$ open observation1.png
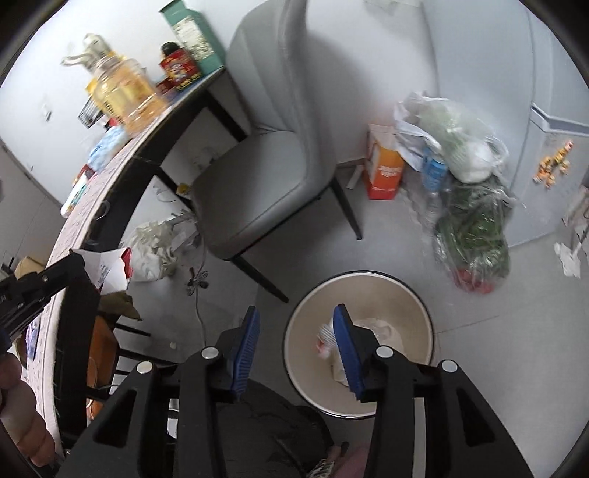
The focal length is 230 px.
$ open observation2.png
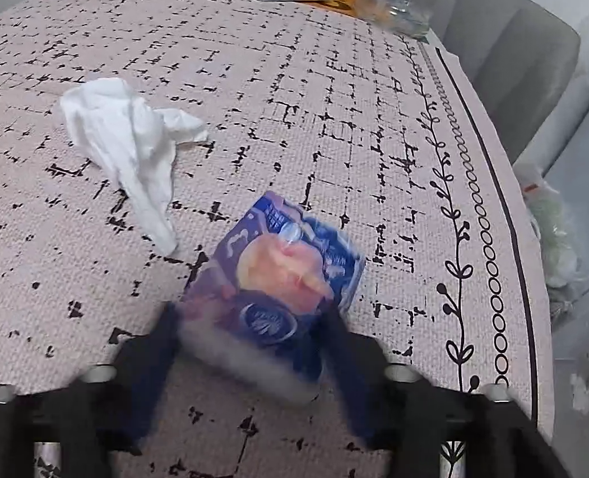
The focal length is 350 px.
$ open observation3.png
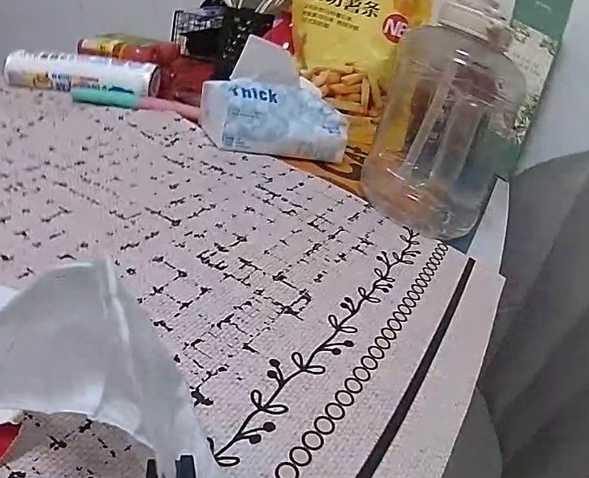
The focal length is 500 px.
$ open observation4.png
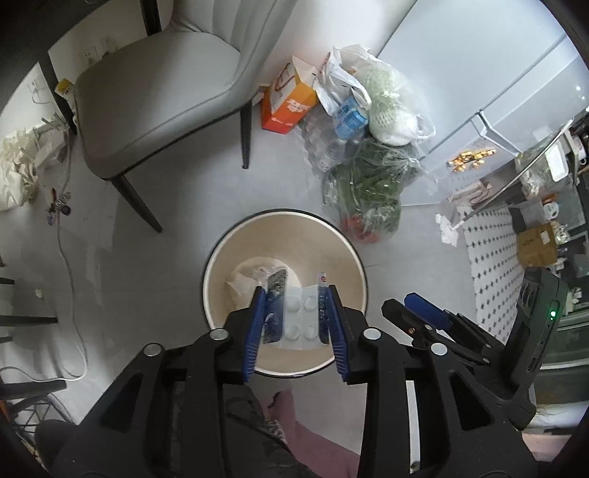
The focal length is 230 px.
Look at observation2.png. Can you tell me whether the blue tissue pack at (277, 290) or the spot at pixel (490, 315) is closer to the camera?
The blue tissue pack at (277, 290) sits closer.
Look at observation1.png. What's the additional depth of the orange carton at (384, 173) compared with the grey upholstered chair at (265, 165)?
7.2 in more distance.
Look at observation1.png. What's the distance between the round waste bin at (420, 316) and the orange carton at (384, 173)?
They're about 25.2 in apart.
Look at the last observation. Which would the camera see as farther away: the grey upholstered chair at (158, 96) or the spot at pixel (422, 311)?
The grey upholstered chair at (158, 96) sits farther back.
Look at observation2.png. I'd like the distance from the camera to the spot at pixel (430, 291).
I'd say 6.4 in.
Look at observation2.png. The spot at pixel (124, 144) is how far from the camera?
It's about 4.9 in away.
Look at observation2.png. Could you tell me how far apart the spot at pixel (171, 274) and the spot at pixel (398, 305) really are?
4.0 in or so.
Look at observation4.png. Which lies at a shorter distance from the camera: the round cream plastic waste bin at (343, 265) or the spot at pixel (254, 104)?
The round cream plastic waste bin at (343, 265) is in front.
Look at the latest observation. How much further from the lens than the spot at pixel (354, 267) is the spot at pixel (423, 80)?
Looks like 6.2 in.
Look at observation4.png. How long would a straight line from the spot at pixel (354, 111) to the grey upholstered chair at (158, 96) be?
It comes to 20.2 in.
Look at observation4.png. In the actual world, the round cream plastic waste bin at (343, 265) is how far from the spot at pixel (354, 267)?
About 1.0 in, straight-line.
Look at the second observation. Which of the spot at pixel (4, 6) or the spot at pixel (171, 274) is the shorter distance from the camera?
The spot at pixel (171, 274).
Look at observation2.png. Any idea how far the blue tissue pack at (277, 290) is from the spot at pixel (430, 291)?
Straight line: 3.6 in.
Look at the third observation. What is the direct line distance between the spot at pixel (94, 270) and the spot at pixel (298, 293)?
roughly 7.4 in
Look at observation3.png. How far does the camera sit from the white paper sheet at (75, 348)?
Roughly 5.1 in from the viewpoint.
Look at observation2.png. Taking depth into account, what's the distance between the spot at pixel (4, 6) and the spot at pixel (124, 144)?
Looks like 60.3 in.
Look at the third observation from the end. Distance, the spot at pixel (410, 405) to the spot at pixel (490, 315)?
Best guess: 4.8 in.
